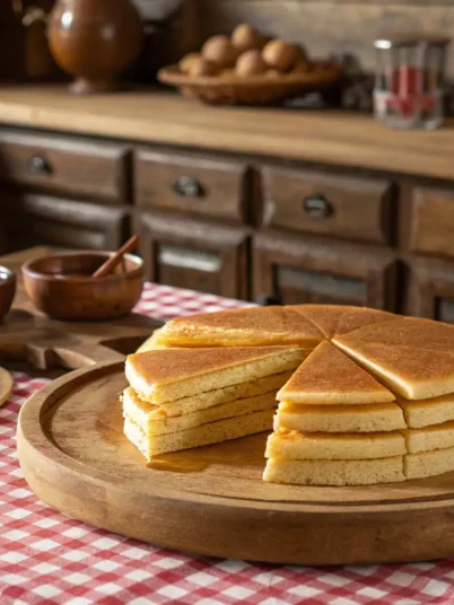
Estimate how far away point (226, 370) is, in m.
1.23
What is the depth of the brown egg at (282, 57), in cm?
339.5
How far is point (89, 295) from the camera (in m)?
1.69
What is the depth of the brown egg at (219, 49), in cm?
349.0
